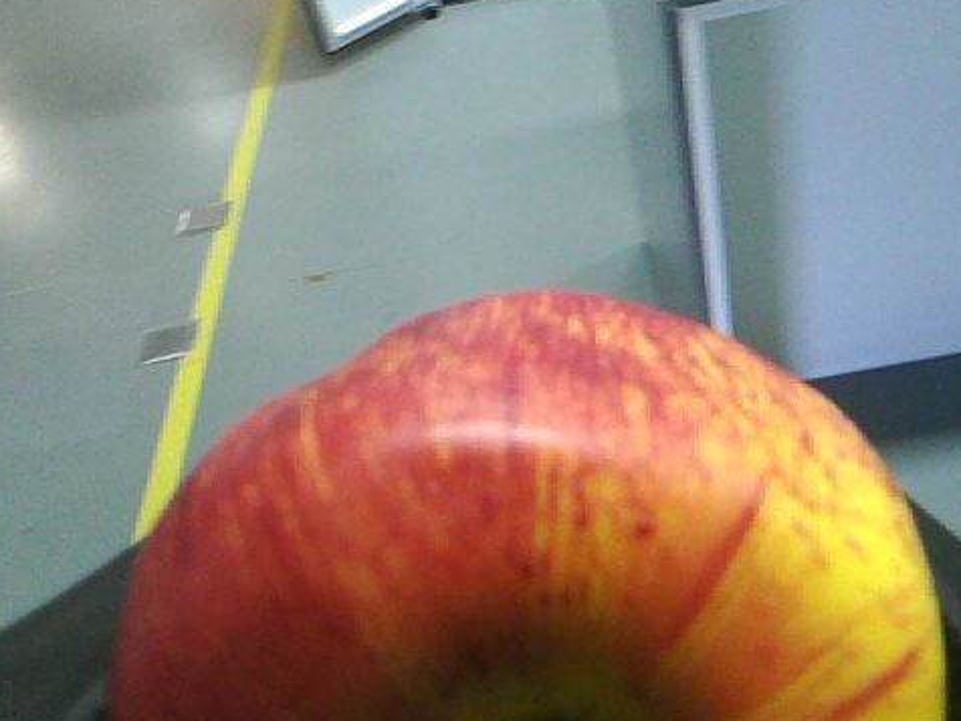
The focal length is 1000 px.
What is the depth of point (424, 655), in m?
0.075
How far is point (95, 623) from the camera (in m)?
0.087
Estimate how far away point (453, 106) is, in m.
2.721
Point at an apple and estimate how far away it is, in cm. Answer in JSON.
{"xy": [556, 546], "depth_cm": 7.5}
